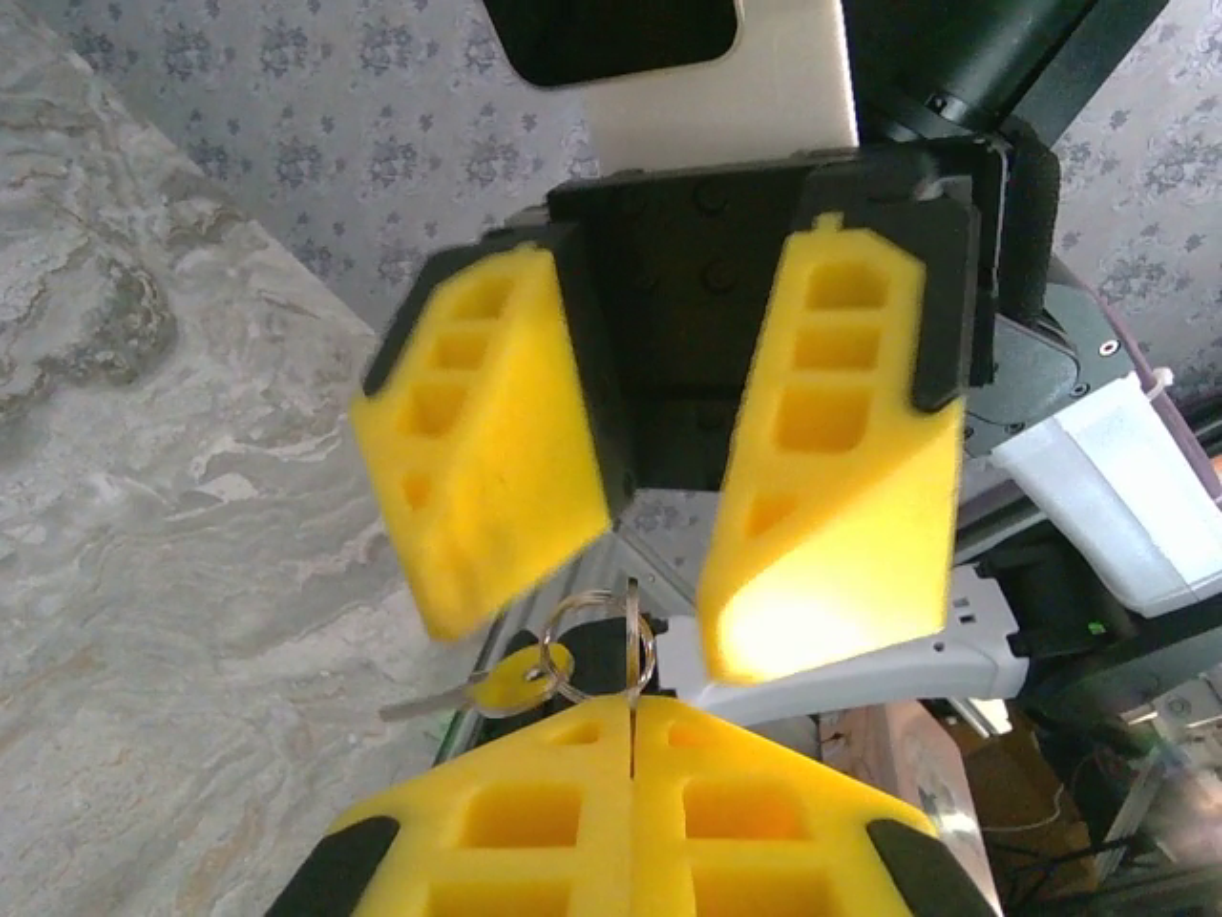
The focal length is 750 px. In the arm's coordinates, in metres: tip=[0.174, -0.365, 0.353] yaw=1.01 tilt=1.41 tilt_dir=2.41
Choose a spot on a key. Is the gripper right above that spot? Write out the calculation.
Key: at (506, 682)
Where the gripper would land: (630, 741)
Error right in the image ~ 0.109 m (measured in the arm's xy plane; from this camera angle, the point appears left of the landing spot)
Error up in the image ~ 0.154 m
Image right, in the arm's axes = (cos(yaw), sin(yaw)) = (cos(1.01), sin(1.01)) = (0.532, 0.847)
Image up, in the arm's axes = (-sin(yaw), cos(yaw)) = (-0.847, 0.532)
Move = error right * image right + error up * image up = 0.109 * (0.532, 0.847) + 0.154 * (-0.847, 0.532) = (-0.072, 0.174) m
Goal = tip + move = (0.174, -0.365) + (-0.072, 0.174) = (0.102, -0.191) m
Distance to move = sqrt((-0.072)**2 + 0.174**2) = 0.188 m
Lined up (within 0.02 m)? 0.188 >= 0.02, so no
